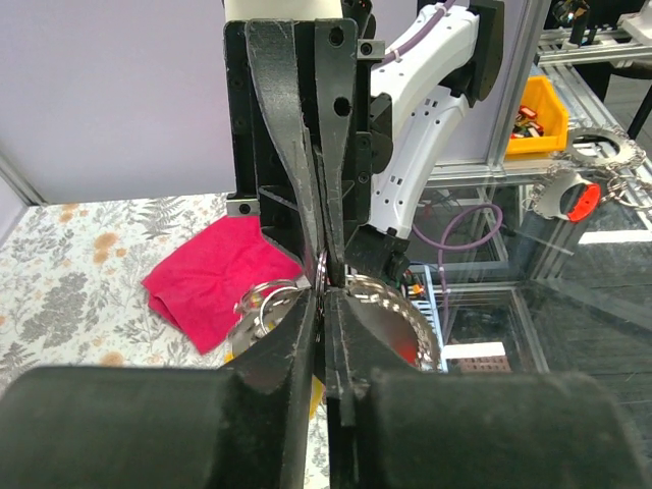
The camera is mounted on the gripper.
Q1. I want to know how far pixel (535, 256) is from the camera.
A) 102 centimeters
B) 66 centimeters
A1. B

Q2. I want to know how far pixel (339, 236) is from the camera.
A) 15 centimeters
B) 21 centimeters
C) 10 centimeters
D) 7 centimeters
A2. A

Q3. I want to know how far pixel (191, 432) is from the camera.
A) 2 centimeters
B) 9 centimeters
C) 3 centimeters
D) 5 centimeters
A3. C

Q4. I want to know how far pixel (443, 97) is from the camera.
A) 48 centimeters
B) 11 centimeters
C) 29 centimeters
D) 18 centimeters
A4. A

Q5. I want to know how far pixel (391, 120) is from the camera.
A) 24 centimeters
B) 51 centimeters
C) 35 centimeters
A5. C

Q6. I want to know how far pixel (294, 39) is from the camera.
A) 17 centimeters
B) 27 centimeters
C) 11 centimeters
A6. A

Q7. Give me the depth of pixel (151, 28).
A) 32 centimeters
B) 125 centimeters
C) 16 centimeters
D) 63 centimeters
A7. D

Q8. Length of the straight line joining pixel (443, 97) and pixel (339, 236)?
A) 21 centimeters
B) 41 centimeters
A8. B

